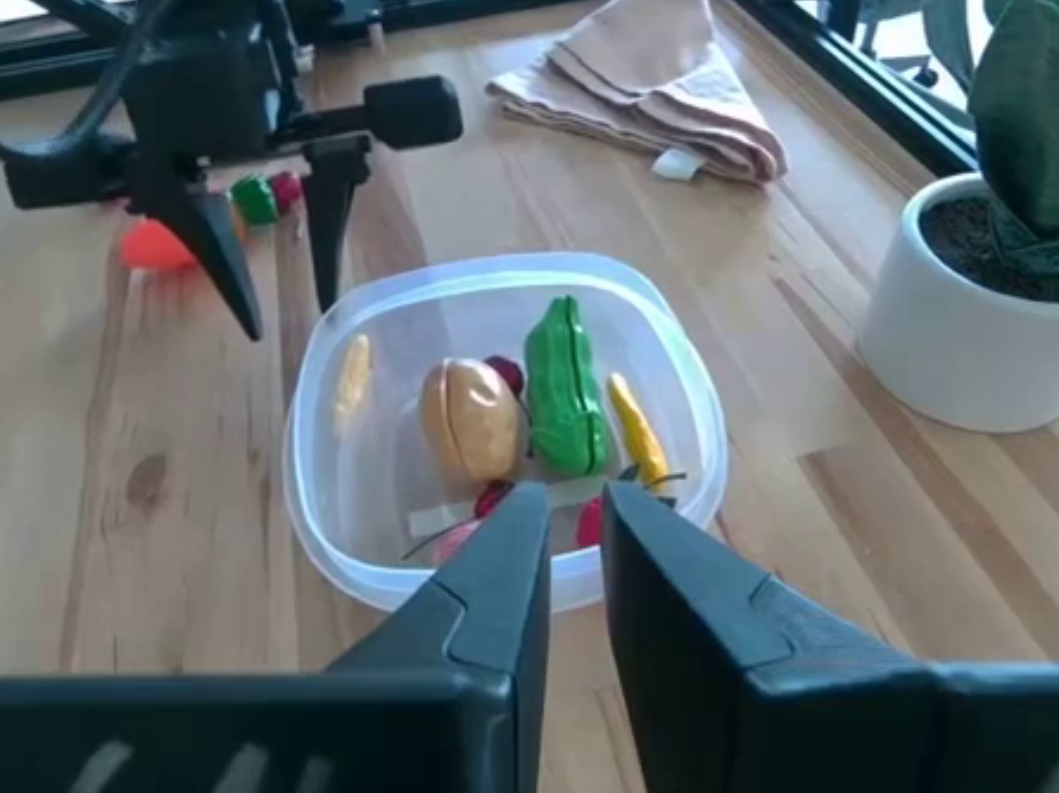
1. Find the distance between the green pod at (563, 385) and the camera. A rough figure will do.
37 cm
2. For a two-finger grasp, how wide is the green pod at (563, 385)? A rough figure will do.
3 cm
